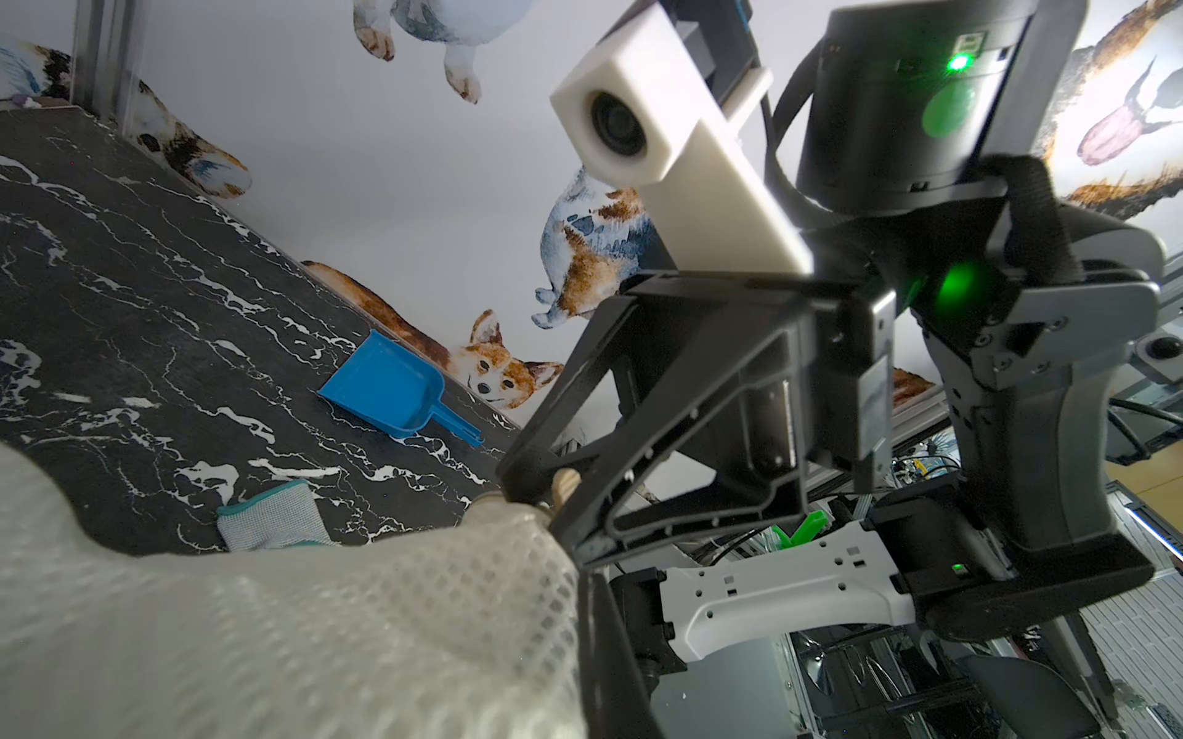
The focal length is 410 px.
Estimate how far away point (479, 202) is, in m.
0.53
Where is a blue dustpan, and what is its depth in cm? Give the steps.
Pixel: (384, 386)
Opposite edges: (345, 362), (482, 439)
Size in pixels = √((482 − 345)² + (439 − 362)²) = 157 px
True size ≈ 18.8 cm
Depth = focal length × true size / size in pixels = 410 × 18.8 / 157 = 49.1 cm
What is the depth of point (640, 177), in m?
0.12
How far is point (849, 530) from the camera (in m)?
0.36
